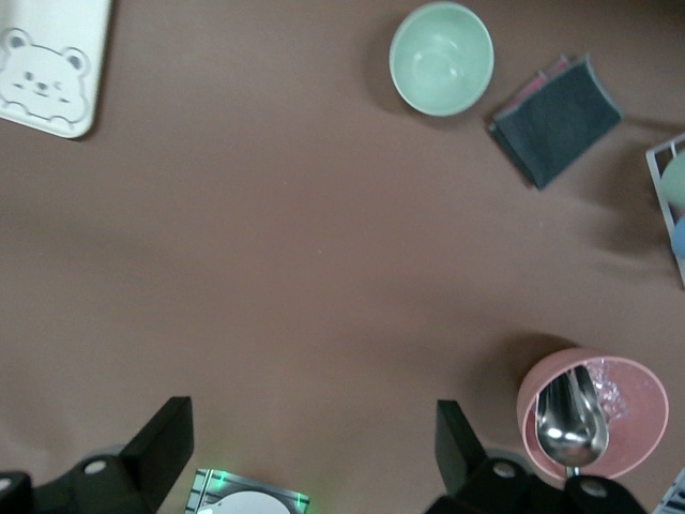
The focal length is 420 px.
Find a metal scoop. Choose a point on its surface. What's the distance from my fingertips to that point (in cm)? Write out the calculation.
Where the fingertips would meet: pixel (317, 409), depth ≈ 16.4 cm
Metal scoop: pixel (571, 418), depth ≈ 57.4 cm
Ahead = object depth − fingertip depth = 57.4 − 16.4 = 41.0 cm
Right of the fingertips ≈ 32.7 cm
Down from the fingertips ≈ 16.3 cm
Total distance = √(ahead² + right² + down²) = √(41.0² + 32.7² + 16.3²) = 54.9 cm
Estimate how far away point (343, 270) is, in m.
0.593
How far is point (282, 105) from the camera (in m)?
0.537
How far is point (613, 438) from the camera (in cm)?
60.9
